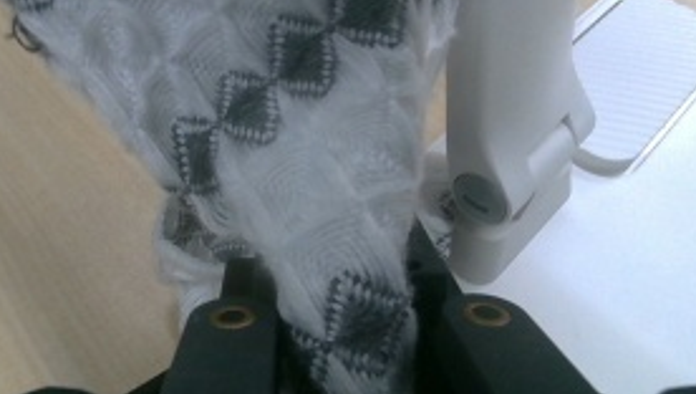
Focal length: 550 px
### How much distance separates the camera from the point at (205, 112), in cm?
About 7cm.

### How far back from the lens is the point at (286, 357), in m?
Its depth is about 0.07m.

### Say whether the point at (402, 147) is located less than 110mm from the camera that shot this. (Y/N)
Y

